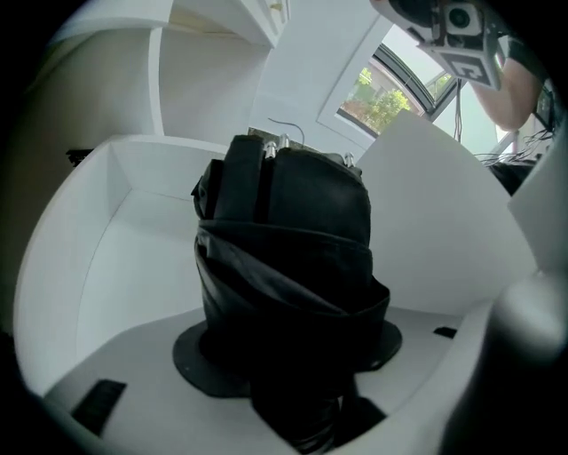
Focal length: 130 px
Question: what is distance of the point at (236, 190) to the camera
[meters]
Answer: 0.095m

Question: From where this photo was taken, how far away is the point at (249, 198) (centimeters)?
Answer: 9.5cm

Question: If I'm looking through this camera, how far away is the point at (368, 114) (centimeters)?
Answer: 118.1cm

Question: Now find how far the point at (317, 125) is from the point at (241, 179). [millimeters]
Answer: 1765mm

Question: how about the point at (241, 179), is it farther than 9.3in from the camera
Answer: Nope

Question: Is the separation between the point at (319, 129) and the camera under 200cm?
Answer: Yep

